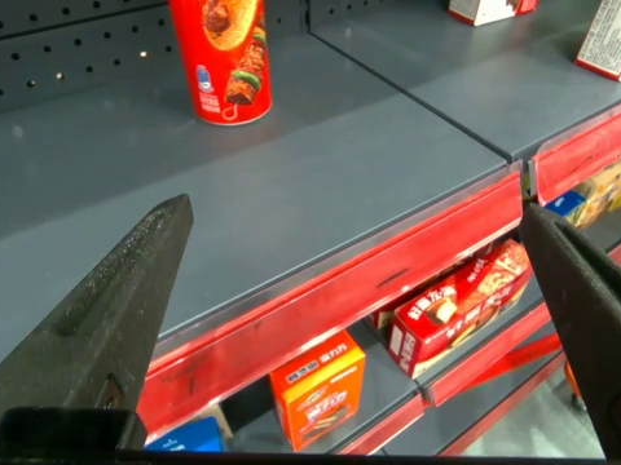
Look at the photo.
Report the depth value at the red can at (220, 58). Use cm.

31.1cm

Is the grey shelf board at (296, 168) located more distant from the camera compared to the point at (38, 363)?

yes

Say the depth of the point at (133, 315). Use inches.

3.6in

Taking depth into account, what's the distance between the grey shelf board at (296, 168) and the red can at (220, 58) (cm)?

9.6cm

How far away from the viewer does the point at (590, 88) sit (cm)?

38.5cm

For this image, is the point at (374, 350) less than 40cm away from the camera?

no

